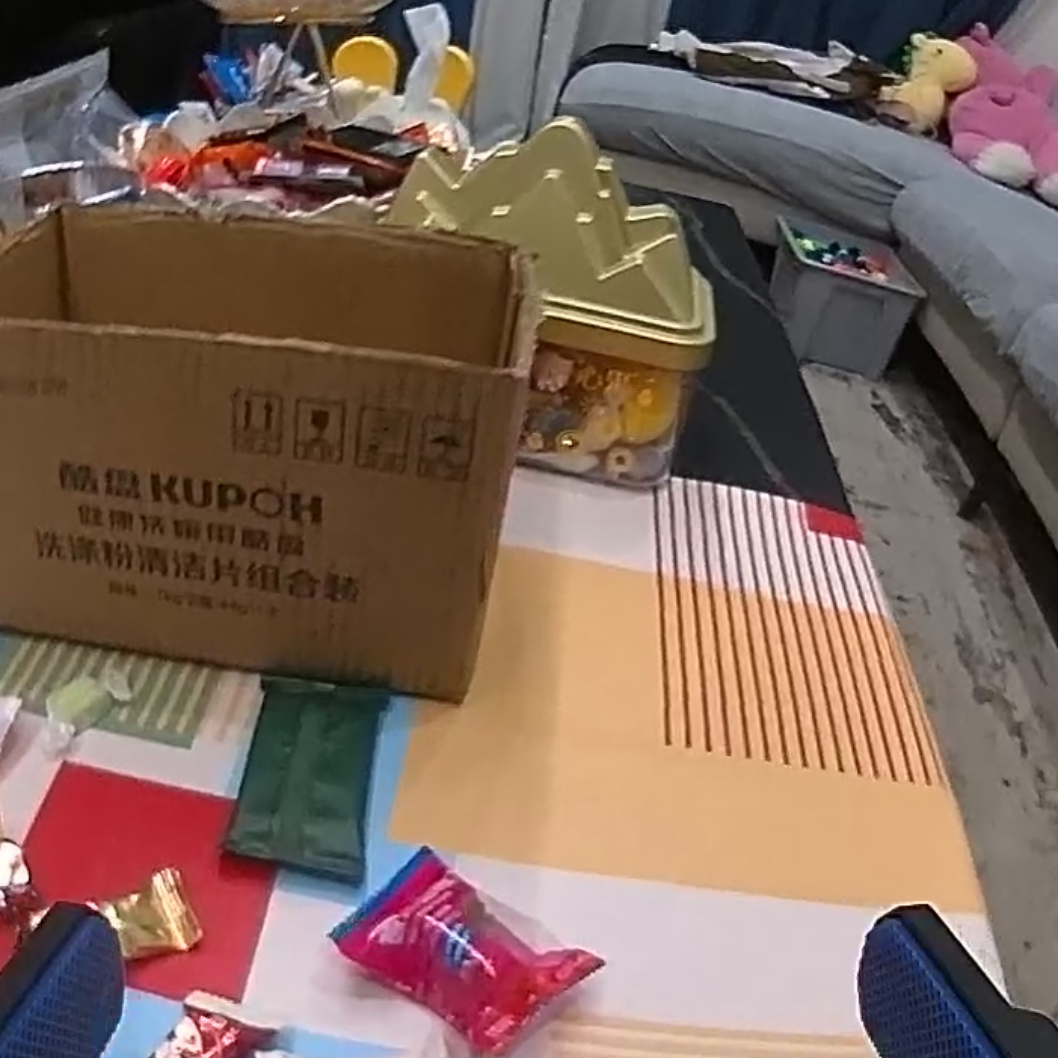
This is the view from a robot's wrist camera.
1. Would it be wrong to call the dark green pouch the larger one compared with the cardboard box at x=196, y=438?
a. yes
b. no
a
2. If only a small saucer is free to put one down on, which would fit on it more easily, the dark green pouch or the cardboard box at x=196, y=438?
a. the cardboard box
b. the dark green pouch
b
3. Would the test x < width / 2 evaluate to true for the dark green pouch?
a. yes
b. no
a
